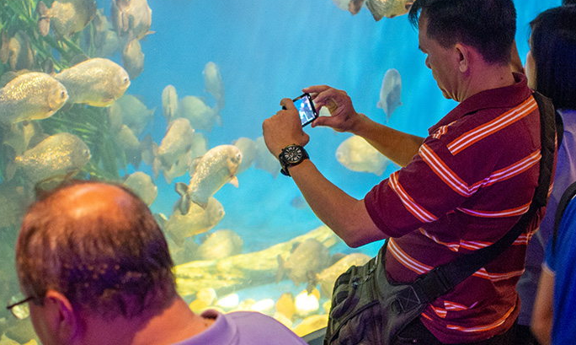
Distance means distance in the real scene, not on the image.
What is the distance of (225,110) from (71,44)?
128 ft

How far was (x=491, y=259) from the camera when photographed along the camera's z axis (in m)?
1.85

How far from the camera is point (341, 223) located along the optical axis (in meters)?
1.76

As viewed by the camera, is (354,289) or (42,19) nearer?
(354,289)

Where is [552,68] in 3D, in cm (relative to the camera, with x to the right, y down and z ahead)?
(92, -36, 225)

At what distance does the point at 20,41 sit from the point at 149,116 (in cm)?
374

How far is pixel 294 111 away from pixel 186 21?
54367 millimetres

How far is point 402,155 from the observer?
246cm

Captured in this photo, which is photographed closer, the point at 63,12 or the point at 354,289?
the point at 354,289

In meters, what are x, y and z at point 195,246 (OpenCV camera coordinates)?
(-1.47, 1.18, 9.50)

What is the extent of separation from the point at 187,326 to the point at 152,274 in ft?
0.33

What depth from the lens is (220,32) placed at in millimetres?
55964

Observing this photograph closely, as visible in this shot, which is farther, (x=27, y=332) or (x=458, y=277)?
(x=27, y=332)

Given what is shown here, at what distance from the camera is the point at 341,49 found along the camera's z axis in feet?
147

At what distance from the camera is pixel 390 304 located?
1.94 metres

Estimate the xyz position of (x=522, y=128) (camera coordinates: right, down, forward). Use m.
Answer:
(0.66, -0.12, 1.80)

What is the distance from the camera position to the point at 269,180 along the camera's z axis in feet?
90.7

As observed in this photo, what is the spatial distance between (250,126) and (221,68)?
5.02 meters

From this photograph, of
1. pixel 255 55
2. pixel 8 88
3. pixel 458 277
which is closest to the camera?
pixel 458 277

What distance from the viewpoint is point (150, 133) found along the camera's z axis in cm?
1025

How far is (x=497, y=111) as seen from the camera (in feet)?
5.88

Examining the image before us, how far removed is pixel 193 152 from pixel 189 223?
14.7ft

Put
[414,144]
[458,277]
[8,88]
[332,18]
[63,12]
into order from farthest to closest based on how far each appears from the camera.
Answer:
[332,18] > [63,12] > [8,88] > [414,144] > [458,277]
